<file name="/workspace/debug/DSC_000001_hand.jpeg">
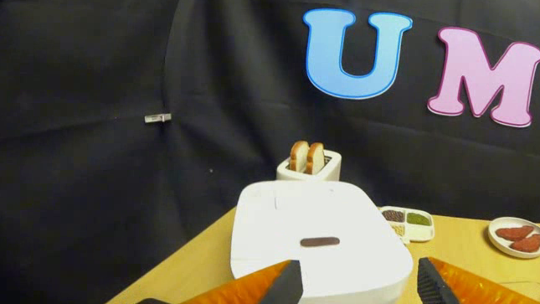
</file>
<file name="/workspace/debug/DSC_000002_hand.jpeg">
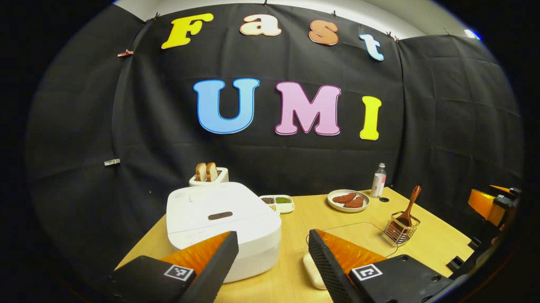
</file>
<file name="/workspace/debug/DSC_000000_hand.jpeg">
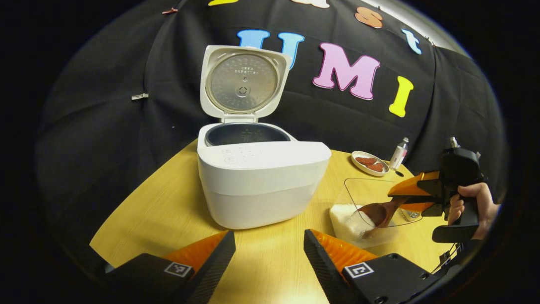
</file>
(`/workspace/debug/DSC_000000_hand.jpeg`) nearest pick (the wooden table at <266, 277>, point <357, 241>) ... The wooden table at <266, 277>
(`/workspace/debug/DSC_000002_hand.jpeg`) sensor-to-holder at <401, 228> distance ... 13.1 in
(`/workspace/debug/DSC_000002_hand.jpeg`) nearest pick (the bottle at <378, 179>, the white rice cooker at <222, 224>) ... The white rice cooker
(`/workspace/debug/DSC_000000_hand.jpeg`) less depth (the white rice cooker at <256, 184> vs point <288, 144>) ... The white rice cooker at <256, 184>
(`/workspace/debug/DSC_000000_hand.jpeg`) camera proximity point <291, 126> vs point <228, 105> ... Point <228, 105>
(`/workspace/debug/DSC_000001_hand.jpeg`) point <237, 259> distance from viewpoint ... 12.1 in
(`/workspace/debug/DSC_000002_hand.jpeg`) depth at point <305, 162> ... 32.9 in
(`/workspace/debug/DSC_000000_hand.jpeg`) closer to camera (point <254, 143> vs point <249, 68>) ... Point <254, 143>
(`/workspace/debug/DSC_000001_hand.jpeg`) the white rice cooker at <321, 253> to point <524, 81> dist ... 30.8 in
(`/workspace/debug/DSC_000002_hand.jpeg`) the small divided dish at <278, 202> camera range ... 26.5 in
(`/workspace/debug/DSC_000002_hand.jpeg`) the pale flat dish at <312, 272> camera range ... 11.1 in
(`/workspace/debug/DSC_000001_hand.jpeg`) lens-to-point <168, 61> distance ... 34.8 in
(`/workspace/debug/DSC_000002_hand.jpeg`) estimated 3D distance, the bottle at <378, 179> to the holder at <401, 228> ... 14.8 in
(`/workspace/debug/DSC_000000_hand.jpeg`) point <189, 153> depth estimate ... 22.0 in
